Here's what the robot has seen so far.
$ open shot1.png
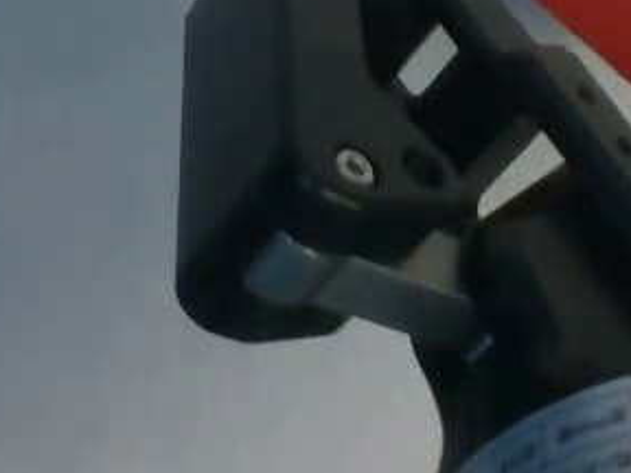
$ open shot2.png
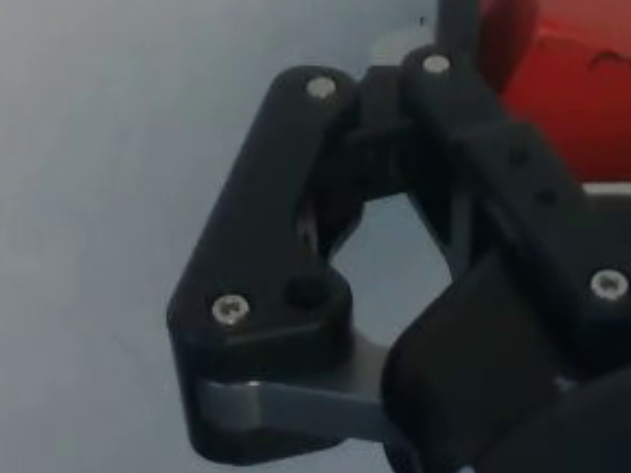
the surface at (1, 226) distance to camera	41 cm
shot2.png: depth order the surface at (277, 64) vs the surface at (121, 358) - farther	The surface at (121, 358)
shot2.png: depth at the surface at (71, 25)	37 cm
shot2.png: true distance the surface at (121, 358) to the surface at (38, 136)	8 cm
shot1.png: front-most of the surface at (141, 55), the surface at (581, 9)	The surface at (581, 9)
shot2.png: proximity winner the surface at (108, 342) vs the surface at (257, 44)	The surface at (257, 44)
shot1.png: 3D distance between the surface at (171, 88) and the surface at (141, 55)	1 cm
